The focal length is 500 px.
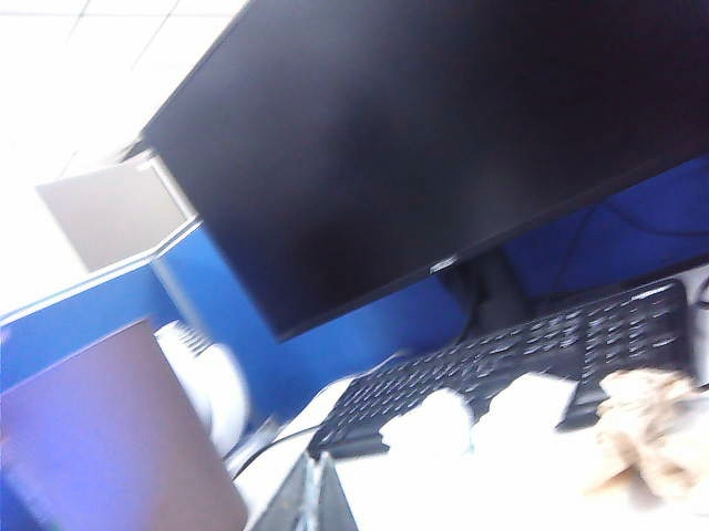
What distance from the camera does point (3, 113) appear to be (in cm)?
289.0

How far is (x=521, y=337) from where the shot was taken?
528 mm

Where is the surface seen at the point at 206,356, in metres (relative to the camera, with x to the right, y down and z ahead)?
(-0.245, 0.148, 0.801)

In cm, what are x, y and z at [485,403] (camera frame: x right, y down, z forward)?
(11.5, 12.9, 46.6)

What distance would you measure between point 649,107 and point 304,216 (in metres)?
0.372

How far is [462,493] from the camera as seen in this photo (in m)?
0.402

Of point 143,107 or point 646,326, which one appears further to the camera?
point 143,107

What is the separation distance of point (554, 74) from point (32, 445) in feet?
1.849

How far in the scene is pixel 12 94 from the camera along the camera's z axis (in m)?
2.801

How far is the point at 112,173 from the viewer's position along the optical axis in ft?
7.118

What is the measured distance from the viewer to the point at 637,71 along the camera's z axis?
0.403m

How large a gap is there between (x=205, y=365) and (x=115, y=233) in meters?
1.513

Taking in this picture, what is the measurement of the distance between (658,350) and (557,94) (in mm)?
225

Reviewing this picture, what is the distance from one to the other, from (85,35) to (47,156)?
1121 mm

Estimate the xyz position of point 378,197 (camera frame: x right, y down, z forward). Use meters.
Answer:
(0.019, -0.073, 0.555)

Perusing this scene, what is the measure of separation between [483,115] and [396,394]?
12.68 inches

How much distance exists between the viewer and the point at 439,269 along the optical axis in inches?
21.64

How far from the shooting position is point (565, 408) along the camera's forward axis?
40.0 cm

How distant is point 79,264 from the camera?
6.188 feet

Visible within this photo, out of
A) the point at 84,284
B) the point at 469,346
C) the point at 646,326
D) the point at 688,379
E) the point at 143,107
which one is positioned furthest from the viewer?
the point at 143,107

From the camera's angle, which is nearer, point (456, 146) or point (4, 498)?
point (456, 146)

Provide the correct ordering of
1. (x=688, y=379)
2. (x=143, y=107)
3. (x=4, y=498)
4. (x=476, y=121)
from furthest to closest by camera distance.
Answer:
(x=143, y=107)
(x=4, y=498)
(x=476, y=121)
(x=688, y=379)

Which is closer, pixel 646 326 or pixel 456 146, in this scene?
pixel 646 326
